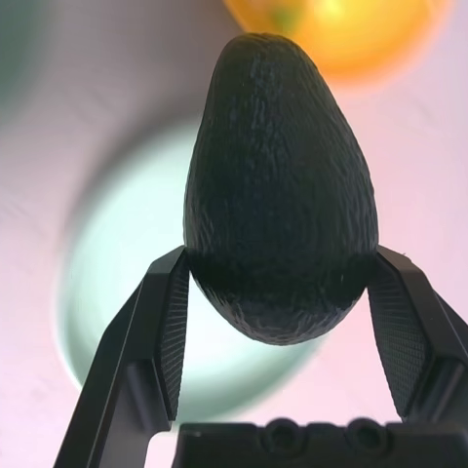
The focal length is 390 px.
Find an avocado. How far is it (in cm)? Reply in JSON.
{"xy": [283, 233], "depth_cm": 9.4}
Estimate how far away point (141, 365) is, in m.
0.080
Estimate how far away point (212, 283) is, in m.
0.106
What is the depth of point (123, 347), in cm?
8.3
